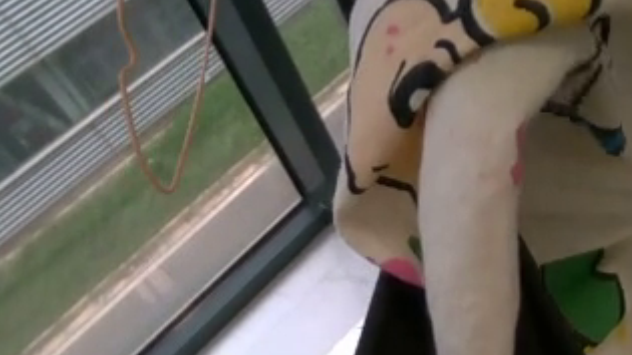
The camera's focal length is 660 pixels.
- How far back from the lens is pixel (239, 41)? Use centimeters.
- It's 152.1 centimeters away.
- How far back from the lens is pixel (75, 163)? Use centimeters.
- It's 145.1 centimeters away.
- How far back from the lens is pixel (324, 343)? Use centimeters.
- It's 156.0 centimeters away.
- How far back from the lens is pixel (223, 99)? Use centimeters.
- It's 163.9 centimeters away.
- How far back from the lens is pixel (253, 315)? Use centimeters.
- It's 171.1 centimeters away.
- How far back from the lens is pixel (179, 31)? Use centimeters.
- It's 152.6 centimeters away.
